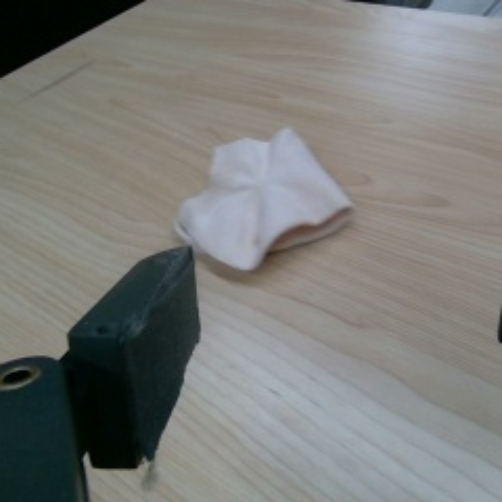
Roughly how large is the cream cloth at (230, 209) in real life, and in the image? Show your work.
Real span ≈ 9.1 cm
Edges: (180, 233), (320, 169)
Span in pixels = √((320 - 180)² + (233 - 169)²) = 154 px
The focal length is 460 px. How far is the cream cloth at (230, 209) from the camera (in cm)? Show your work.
Distance = focal length × real span / span in pixels = 460 × 9.1 / 154 = 27.2 cm
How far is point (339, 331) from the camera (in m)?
0.213
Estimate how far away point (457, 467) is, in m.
0.168
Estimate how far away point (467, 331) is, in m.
0.204
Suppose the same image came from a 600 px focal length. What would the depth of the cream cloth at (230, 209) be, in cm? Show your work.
Distance = focal length × real span / span in pixels = 600 × 9.1 / 154 = 35.5 cm
